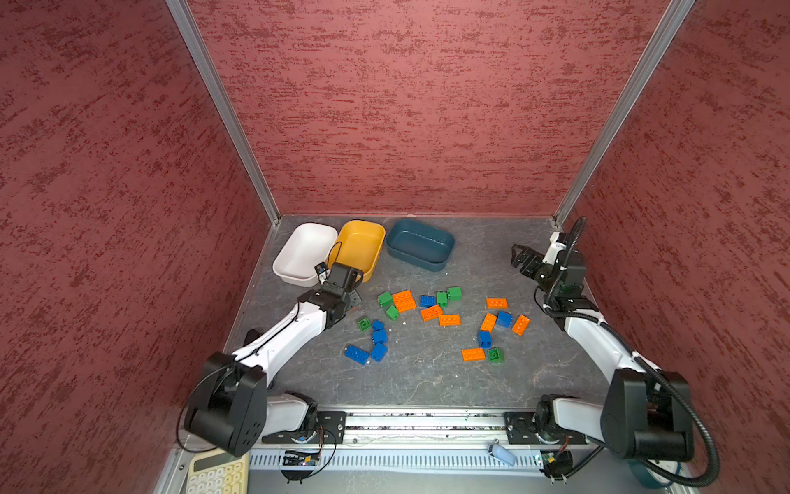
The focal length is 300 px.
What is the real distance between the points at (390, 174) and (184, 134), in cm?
61.3
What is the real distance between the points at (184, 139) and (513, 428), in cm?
111.7
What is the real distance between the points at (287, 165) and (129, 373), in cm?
74.4
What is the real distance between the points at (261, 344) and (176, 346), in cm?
43.4
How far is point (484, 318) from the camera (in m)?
0.943
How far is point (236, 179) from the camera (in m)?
1.006
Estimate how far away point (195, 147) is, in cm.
80.5
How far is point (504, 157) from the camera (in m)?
1.044
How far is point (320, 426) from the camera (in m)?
0.756
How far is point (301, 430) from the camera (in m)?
0.654
